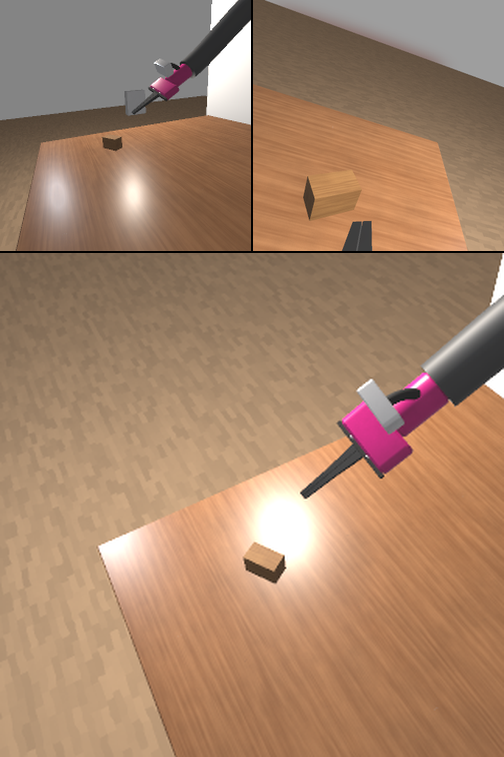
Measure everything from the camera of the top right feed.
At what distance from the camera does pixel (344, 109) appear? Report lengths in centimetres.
I'd say 170.3 centimetres.
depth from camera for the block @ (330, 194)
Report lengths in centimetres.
It's 21.8 centimetres away.
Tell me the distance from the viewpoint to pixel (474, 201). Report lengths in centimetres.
About 127.1 centimetres from the camera.
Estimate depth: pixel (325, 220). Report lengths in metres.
Looks like 0.230 metres.
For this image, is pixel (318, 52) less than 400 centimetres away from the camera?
Yep.
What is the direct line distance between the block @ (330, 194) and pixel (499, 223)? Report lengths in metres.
~1.287 metres
